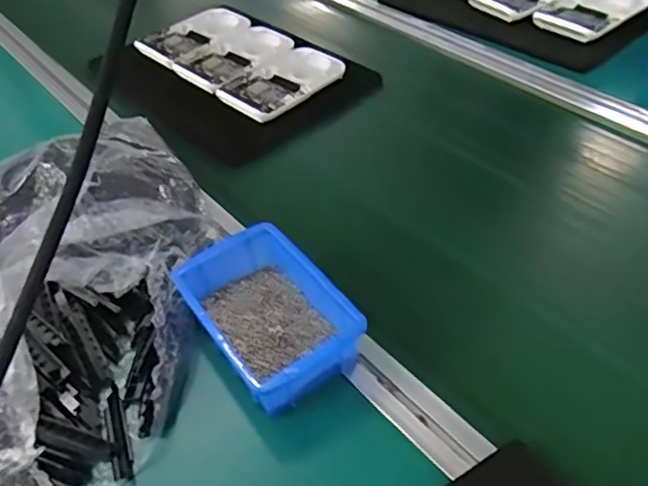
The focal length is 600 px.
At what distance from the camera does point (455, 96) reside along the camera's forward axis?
830 millimetres

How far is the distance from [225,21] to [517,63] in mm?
417

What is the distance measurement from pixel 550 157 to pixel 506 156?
0.202 ft

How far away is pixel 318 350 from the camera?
1.445 feet

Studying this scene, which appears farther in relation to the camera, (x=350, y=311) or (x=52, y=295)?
(x=52, y=295)

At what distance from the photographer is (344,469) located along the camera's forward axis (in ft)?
1.44

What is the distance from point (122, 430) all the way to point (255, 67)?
51.0cm

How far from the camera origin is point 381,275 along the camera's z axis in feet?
2.45

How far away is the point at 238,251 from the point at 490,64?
0.46 metres

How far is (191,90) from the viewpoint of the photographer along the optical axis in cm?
76.2

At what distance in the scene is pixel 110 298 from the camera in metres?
0.52

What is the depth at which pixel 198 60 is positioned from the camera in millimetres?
822

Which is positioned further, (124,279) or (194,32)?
(194,32)

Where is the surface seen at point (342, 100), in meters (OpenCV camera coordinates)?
(0.024, -0.182, 0.774)

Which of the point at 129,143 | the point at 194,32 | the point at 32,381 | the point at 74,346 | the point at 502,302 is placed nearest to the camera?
the point at 32,381

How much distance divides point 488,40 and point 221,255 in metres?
0.53

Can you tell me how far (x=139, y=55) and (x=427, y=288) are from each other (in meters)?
0.50

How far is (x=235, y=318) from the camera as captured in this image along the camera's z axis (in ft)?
1.63

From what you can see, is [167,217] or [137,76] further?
[137,76]

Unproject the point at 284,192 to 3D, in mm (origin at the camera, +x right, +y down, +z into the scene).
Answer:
(-45, -58, 696)

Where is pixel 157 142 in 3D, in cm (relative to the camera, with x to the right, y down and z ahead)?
(-18.6, -11.3, 67.3)

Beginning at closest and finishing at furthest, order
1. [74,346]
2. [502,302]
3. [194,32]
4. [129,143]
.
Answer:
[74,346] → [129,143] → [502,302] → [194,32]

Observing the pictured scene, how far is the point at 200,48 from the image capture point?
844 millimetres
